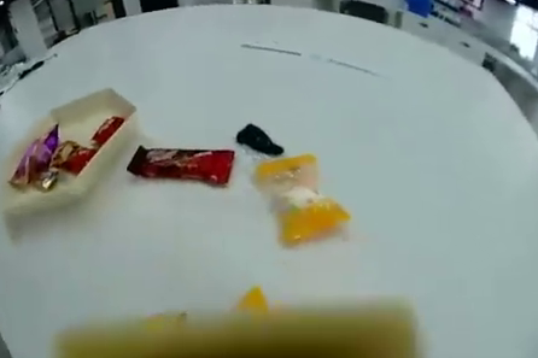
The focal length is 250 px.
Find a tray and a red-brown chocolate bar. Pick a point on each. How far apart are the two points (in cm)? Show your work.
Tray: pixel (70, 166), depth ≈ 23.0 cm
Red-brown chocolate bar: pixel (181, 164), depth ≈ 21.5 cm
Offset in the image plane ≈ 13.1 cm
Depth offset = 23.0 - 21.5 = 1.5 cm
Total distance = sqrt(offset in the image plane^2 + depth offset^2) = sqrt(13.1^2 + 1.5^2) = 13.2 cm
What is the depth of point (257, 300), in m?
0.15
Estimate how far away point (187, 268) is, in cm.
17.0
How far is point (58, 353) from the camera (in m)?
0.13
